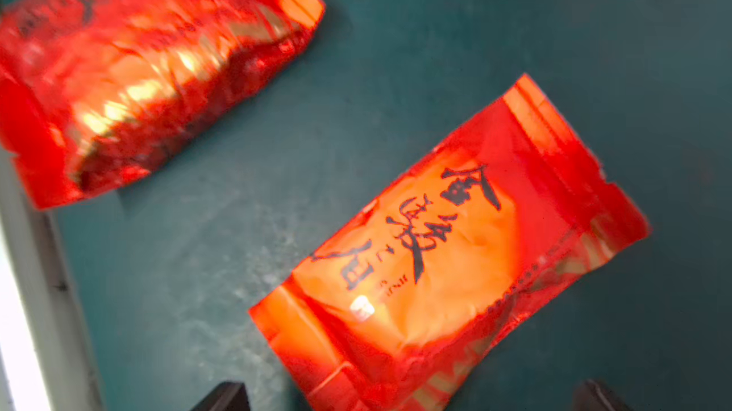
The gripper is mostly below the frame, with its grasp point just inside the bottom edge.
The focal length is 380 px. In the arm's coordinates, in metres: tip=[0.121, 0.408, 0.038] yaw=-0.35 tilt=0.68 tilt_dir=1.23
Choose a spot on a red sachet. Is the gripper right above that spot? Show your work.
Red sachet: at (505, 217)
Where the gripper would land: (402, 399)
Offset right in the picture ≈ 0.028 m
Offset up in the picture ≈ 0.045 m
Picture right, in the arm's axes = (cos(yaw), sin(yaw)) = (cos(-0.35), sin(-0.35)) = (0.939, -0.343)
Picture up, in the arm's axes = (-sin(yaw), cos(yaw)) = (0.343, 0.939)
Move = offset right × picture right + offset up × picture up = 0.028 × (0.939, -0.343) + 0.045 × (0.343, 0.939) = (0.042, 0.033) m
New position = tip + move = (0.121, 0.408) + (0.042, 0.033) = (0.163, 0.441) m
Length of the move = √(0.042² + 0.033²) = 0.053 m
Lined up (within 0.02 m)? 0.053 ≥ 0.02, so no
